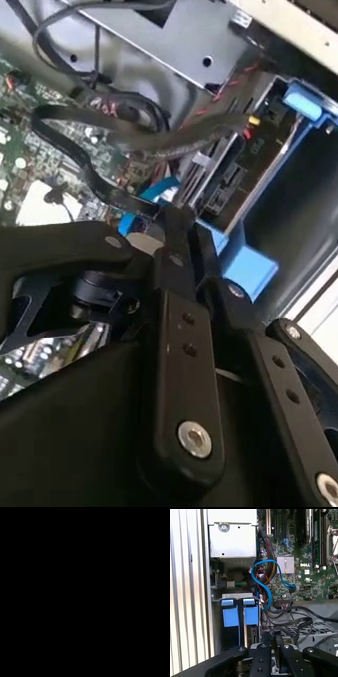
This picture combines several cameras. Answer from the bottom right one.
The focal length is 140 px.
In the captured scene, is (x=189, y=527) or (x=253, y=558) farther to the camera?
(x=189, y=527)

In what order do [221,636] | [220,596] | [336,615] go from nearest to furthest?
1. [220,596]
2. [221,636]
3. [336,615]

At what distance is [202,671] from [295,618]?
1.064 feet

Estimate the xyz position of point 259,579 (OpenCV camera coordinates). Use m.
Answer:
(0.011, -0.028, 0.294)

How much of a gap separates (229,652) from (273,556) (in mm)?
215

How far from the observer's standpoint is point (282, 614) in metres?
0.361

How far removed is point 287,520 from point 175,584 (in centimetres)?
31.5

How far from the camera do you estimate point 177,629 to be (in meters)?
0.344

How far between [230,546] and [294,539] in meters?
0.217

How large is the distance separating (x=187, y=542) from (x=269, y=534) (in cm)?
19.8

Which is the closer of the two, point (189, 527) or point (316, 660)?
point (316, 660)

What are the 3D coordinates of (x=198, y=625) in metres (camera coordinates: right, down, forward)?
(-0.139, 0.081, 0.350)

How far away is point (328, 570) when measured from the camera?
36.1 cm

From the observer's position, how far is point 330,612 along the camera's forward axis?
38.0 centimetres

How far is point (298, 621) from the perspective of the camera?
1.195ft

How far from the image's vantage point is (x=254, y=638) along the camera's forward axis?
214mm

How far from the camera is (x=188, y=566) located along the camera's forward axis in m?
0.344

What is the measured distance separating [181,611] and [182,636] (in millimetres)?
62

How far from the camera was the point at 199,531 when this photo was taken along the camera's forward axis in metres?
0.344

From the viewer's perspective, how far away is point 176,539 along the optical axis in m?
0.338

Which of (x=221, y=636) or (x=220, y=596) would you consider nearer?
(x=220, y=596)

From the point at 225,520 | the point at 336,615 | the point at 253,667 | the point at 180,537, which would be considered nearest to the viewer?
the point at 253,667

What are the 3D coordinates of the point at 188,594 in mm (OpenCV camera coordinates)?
(-160, 3, 346)
